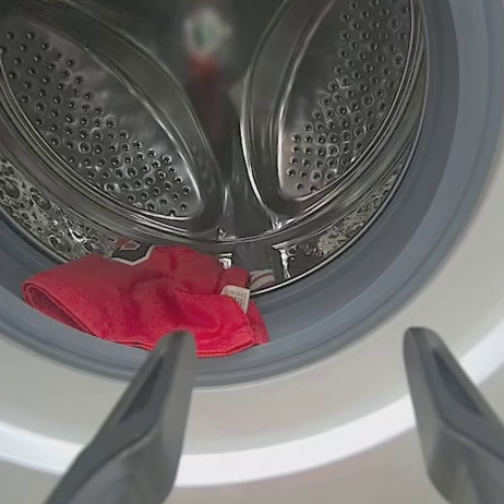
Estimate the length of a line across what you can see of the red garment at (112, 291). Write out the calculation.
Real span: about 13.3 cm
Opposite edges: (28, 280), (258, 310)
Span in the image = sqrt((258 - 28)^2 + (310 - 280)^2) = 232 px
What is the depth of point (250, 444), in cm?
35.5
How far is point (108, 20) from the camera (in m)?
0.520
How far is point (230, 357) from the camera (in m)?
0.318
